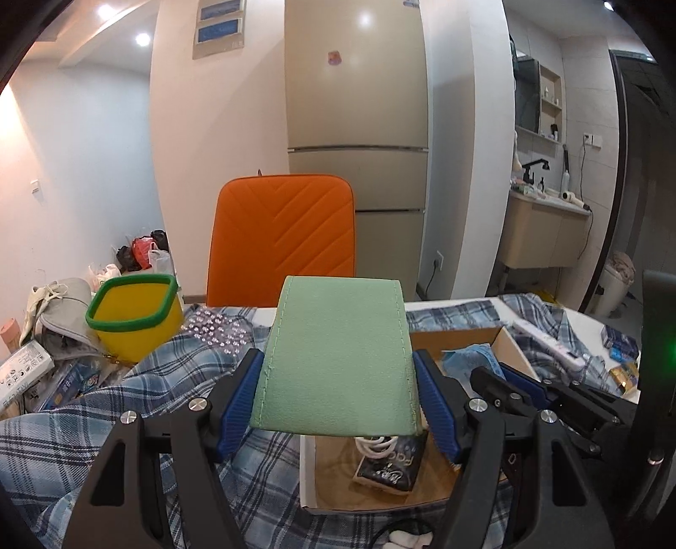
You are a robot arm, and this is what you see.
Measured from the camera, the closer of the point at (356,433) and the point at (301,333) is the point at (356,433).
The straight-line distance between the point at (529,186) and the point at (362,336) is 140.1 cm.
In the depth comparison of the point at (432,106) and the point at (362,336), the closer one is the point at (362,336).
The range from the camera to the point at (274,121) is 117.7 cm.
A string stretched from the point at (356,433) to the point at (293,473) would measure 15.0 cm.
